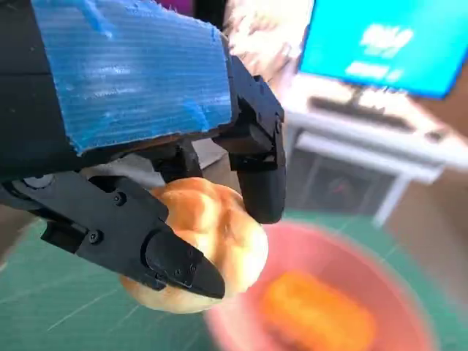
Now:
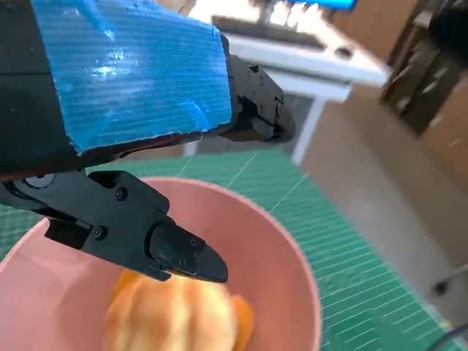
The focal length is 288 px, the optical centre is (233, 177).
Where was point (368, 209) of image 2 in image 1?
[454, 304]
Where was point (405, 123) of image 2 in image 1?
out of view
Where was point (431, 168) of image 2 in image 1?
out of view
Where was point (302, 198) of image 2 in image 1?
[394, 266]
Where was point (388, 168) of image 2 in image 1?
out of view
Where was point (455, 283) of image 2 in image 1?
out of view
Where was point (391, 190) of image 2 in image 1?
out of view
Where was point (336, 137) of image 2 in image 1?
[416, 218]
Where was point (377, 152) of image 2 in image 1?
[467, 241]
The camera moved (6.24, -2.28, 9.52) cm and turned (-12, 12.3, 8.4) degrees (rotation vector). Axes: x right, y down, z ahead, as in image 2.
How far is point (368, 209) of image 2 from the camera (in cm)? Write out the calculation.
Same point in image 1: (454, 304)
Lens distortion: small
With the camera's turn undone = (454, 304) rotated by (12, -12.3, -8.4) degrees = (369, 203)
Shift in y = 203 − 209 = -6 px, too small to triangulate
Depth by eye ≈ 159.1 cm
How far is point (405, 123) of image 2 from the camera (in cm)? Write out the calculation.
Same point in image 1: out of view, so can't triangulate
Depth by eye ≈ 247.5 cm
